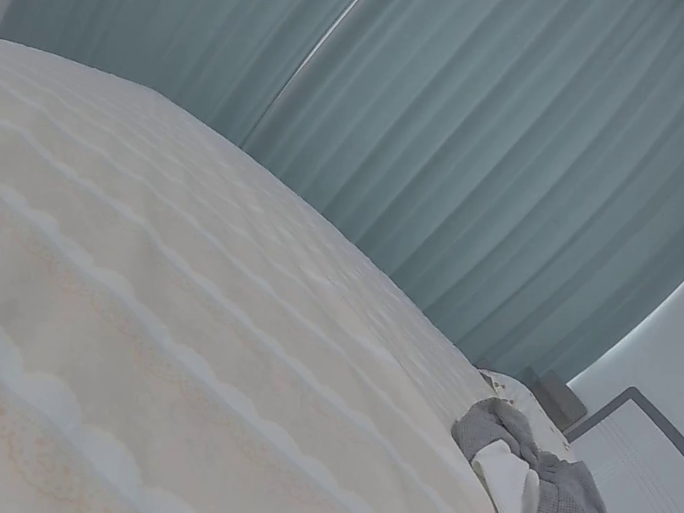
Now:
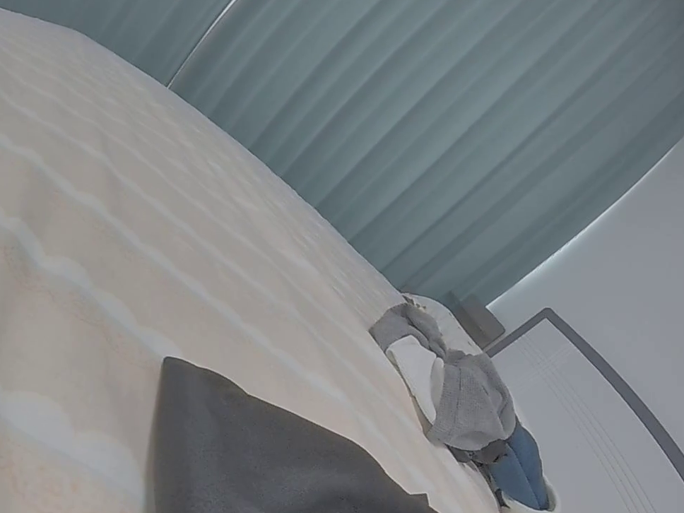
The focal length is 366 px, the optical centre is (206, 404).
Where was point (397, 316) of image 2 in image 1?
[485, 413]
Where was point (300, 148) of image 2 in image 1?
[377, 211]
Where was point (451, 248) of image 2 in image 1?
[533, 319]
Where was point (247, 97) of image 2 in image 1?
[322, 158]
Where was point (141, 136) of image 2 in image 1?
[200, 197]
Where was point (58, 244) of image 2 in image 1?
[39, 353]
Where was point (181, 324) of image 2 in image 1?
[203, 474]
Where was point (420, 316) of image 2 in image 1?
[511, 414]
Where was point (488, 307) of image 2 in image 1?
[569, 384]
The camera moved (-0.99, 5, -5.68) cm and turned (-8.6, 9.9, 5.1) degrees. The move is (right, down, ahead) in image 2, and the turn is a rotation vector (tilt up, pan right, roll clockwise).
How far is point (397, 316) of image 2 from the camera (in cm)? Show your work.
Same point in image 1: (485, 413)
Lens distortion: too large to triangulate
Depth by eye ≈ 49.5 cm
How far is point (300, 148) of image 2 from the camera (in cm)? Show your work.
Same point in image 1: (377, 211)
Lens distortion: too large to triangulate
Depth by eye ≈ 126.0 cm
